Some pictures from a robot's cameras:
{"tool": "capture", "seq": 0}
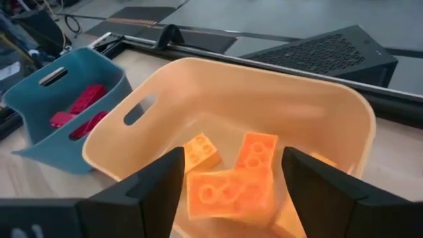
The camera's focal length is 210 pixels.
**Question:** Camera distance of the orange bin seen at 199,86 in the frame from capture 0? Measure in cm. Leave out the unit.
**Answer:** 24.7

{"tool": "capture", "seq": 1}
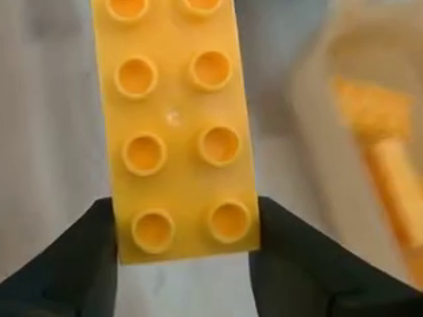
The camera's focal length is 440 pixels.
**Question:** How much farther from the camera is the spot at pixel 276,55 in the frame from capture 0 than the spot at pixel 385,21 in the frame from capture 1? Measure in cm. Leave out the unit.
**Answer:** 48.8

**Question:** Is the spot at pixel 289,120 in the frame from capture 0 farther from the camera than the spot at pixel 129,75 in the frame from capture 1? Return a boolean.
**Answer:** true

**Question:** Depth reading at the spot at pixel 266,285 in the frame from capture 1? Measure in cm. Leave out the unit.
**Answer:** 8.2

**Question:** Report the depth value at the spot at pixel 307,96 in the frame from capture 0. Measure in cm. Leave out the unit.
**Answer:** 17.0

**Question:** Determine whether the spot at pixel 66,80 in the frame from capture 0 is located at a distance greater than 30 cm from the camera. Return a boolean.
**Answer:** true

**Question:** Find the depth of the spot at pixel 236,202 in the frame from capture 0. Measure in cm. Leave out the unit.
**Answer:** 16.4

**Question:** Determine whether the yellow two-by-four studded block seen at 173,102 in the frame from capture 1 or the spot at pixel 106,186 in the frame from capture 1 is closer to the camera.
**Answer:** yellow two-by-four studded block seen at 173,102 in the frame from capture 1

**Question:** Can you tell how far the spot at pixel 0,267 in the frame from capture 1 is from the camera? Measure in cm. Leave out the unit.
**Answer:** 21.0

